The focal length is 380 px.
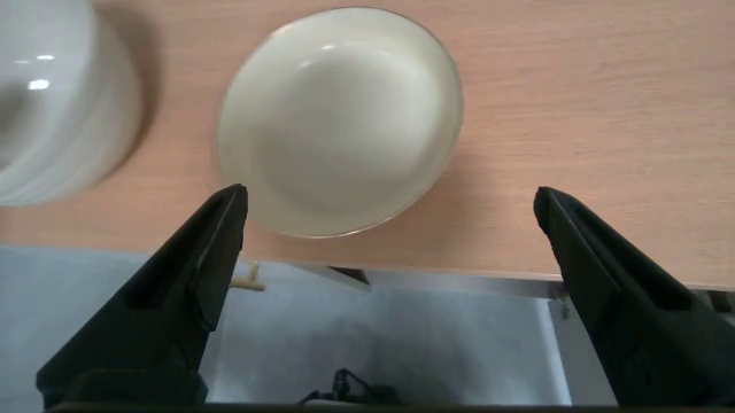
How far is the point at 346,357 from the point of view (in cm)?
94.5

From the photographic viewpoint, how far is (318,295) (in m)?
1.001

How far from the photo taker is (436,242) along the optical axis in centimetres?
20.2

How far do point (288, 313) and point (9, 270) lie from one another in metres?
0.597

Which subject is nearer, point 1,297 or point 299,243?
point 299,243

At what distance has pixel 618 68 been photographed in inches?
7.80

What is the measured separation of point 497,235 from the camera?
0.192 m

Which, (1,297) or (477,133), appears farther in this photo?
(1,297)

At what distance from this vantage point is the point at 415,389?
0.884 m

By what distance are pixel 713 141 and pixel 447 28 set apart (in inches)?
5.96

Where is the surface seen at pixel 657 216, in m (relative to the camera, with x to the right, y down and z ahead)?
(0.137, 0.005, 0.174)

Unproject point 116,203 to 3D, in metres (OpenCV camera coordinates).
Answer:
(-0.178, -0.002, 0.264)

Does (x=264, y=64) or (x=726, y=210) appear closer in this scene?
(x=726, y=210)

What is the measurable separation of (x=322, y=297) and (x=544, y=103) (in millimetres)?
877

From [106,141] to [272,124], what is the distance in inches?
4.25

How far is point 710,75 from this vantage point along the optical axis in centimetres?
18.5

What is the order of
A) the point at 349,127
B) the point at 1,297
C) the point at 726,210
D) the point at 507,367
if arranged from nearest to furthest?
1. the point at 726,210
2. the point at 349,127
3. the point at 1,297
4. the point at 507,367

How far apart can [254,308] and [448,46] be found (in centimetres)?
95.0

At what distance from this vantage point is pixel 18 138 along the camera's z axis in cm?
30.1

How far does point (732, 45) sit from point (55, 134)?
36.4cm

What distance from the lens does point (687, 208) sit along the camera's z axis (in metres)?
0.171

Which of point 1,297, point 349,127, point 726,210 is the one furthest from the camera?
point 1,297

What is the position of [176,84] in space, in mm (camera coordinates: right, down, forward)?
(-142, -91, 278)
